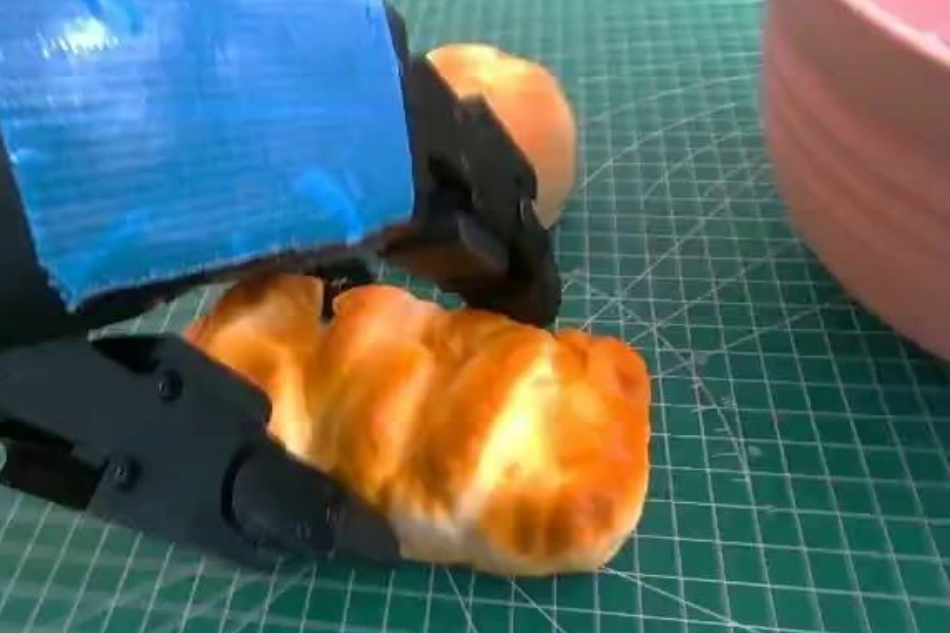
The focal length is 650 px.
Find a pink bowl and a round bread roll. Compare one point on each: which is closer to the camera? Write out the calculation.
Pink bowl: at (856, 93), depth: about 12.3 cm
Round bread roll: at (523, 93), depth: about 19.0 cm
Depths: 12.3 < 19.0
Closer to the camera: pink bowl
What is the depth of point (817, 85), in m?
0.13
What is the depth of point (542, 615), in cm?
14.4
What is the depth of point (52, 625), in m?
0.15
